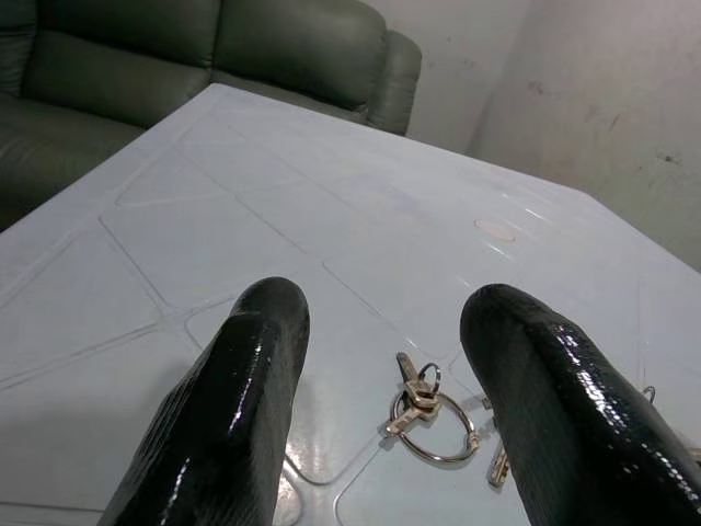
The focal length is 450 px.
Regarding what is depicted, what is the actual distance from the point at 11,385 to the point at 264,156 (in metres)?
0.37

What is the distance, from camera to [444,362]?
0.831 ft

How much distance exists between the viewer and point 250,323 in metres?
0.07

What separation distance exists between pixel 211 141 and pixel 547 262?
1.244 feet

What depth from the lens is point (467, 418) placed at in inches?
8.53

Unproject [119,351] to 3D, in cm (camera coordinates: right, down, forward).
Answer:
(-10.1, 3.8, 18.8)

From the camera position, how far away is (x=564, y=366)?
0.224 ft

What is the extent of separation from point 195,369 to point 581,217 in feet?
2.47

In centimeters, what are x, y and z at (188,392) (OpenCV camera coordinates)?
(-2.4, 1.8, 6.3)

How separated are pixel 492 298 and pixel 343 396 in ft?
0.42

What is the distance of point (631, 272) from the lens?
53.6cm

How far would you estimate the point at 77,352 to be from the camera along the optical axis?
0.18m

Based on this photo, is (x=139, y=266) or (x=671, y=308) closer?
(x=139, y=266)

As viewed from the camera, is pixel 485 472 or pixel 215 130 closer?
pixel 485 472

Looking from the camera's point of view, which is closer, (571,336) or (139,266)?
(571,336)

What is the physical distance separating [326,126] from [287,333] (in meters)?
0.69

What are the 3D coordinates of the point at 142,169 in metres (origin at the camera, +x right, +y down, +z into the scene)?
(-0.175, -0.076, 0.364)

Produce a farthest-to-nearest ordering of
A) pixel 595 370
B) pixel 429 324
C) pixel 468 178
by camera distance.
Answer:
pixel 468 178
pixel 429 324
pixel 595 370

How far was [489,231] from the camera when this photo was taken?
501 millimetres

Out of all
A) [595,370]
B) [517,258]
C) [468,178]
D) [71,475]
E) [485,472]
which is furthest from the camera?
[468,178]

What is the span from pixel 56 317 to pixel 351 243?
0.690ft

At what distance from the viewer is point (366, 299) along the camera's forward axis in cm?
28.8

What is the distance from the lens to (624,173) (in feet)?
3.47
